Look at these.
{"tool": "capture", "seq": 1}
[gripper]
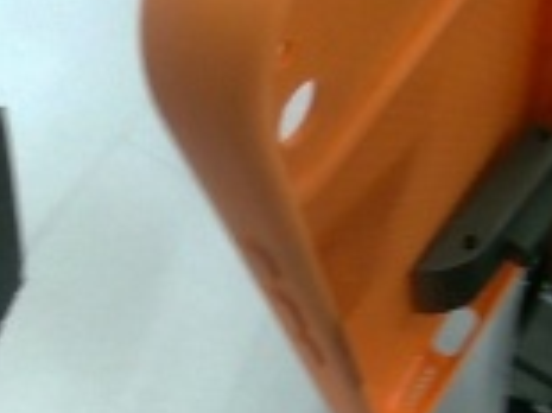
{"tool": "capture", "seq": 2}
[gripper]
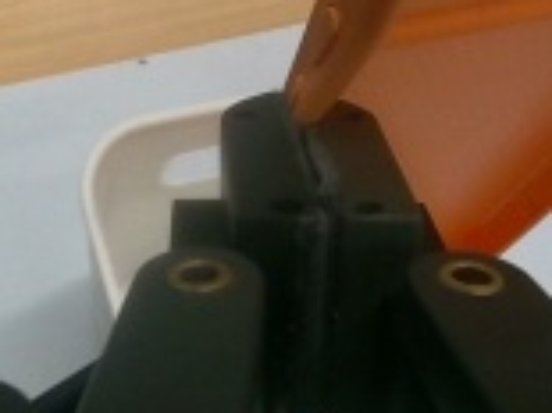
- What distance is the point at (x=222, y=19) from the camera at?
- 35.5 centimeters.
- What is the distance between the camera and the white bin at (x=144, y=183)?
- 22.5 centimeters.
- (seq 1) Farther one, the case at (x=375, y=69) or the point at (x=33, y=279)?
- The point at (x=33, y=279).
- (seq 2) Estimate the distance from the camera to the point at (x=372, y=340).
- 9.0 centimeters.
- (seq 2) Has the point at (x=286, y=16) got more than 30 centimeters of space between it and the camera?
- Yes.
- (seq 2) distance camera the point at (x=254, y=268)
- 8.3 centimeters.
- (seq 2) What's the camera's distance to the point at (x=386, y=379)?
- 9.0 centimeters.
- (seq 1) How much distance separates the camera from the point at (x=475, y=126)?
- 14.5 centimeters.
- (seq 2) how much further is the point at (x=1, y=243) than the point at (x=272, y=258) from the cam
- 18.2 centimeters.
